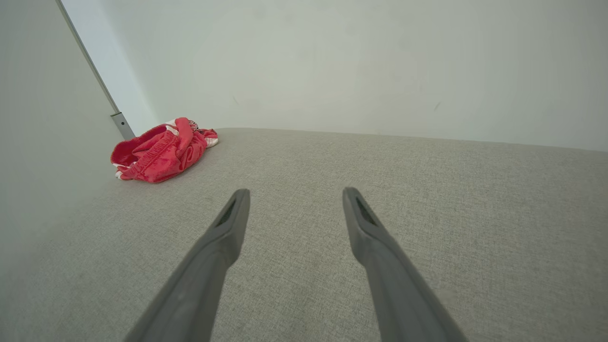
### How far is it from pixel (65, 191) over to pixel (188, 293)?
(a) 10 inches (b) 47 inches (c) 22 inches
(b)

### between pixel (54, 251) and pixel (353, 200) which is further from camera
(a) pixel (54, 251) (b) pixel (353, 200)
(a)

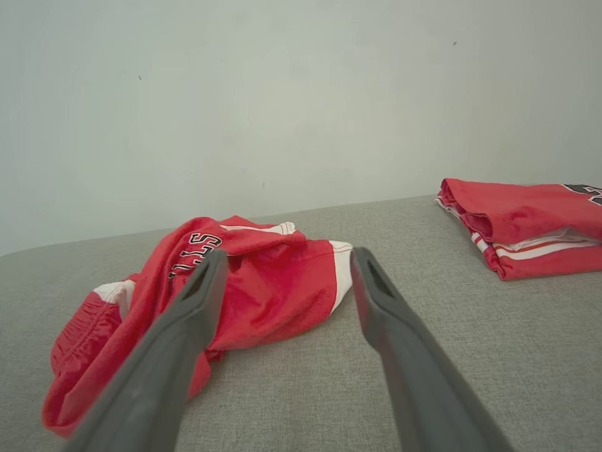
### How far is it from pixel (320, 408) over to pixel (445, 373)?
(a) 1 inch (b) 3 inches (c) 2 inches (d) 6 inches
(d)

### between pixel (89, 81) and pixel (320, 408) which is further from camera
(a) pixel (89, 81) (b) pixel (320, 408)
(a)

